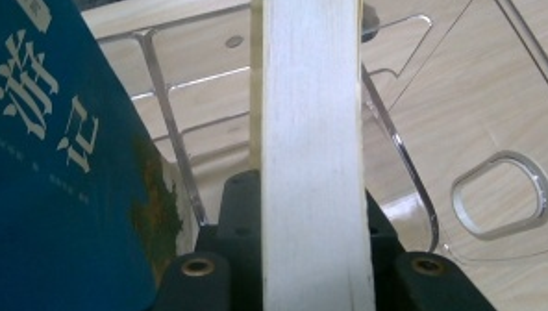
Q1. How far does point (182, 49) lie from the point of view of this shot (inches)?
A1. Roughly 7.1 in from the viewpoint.

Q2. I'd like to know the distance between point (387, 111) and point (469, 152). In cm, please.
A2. I'd say 7.3 cm.

